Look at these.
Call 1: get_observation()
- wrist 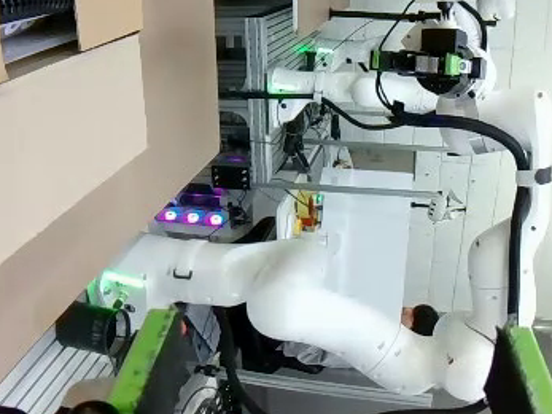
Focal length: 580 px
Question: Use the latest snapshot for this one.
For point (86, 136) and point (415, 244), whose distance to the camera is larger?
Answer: point (415, 244)

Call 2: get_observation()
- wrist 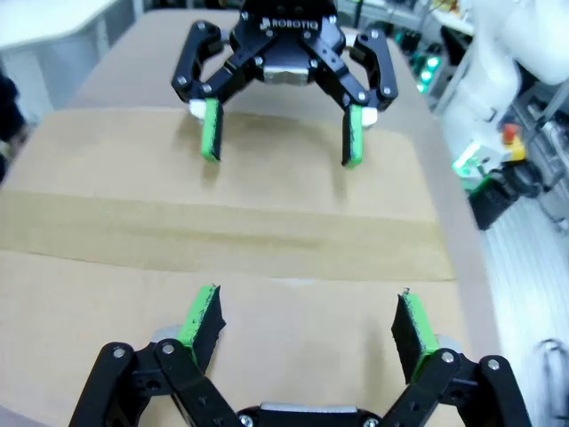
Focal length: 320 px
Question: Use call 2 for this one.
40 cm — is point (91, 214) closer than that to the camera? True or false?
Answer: true

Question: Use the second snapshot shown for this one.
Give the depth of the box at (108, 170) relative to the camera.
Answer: 21 cm

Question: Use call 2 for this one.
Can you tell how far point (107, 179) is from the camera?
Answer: 21 cm

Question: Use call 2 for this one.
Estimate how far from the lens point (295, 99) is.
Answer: 45 cm

